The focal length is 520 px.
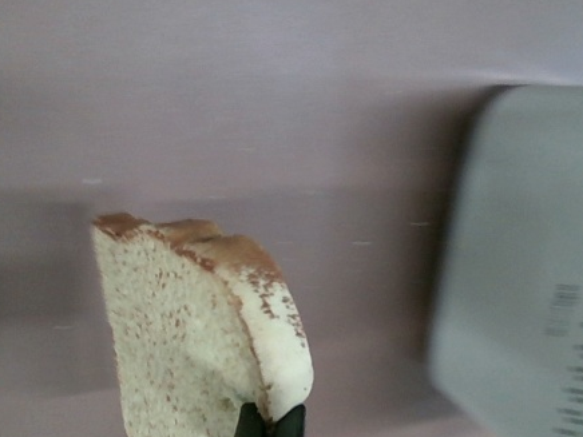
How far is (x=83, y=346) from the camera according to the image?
304 millimetres

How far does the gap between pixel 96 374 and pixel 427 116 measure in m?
0.27

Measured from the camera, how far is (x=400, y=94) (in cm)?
33.9

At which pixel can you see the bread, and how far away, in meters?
(197, 356), 0.161 meters

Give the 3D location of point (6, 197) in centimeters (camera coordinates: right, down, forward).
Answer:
(-14.7, -1.1, 27.0)

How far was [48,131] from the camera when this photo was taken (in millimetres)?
270

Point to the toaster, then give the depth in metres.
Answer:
(571,336), 0.279 metres

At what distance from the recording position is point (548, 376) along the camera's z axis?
11.58 inches

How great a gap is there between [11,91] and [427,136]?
25.0cm

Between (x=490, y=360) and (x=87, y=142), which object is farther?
(x=490, y=360)

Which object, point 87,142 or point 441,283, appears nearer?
point 87,142

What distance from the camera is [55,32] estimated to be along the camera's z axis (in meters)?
0.26

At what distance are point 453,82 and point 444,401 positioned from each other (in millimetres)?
262

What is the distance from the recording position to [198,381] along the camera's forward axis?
16.4 cm

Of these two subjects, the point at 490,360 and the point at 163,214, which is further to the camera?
the point at 490,360

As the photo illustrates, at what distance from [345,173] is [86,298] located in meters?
0.18

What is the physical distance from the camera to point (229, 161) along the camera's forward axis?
0.31m

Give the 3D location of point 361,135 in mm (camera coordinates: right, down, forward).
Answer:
(46, -53, 337)

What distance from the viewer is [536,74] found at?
1.236ft
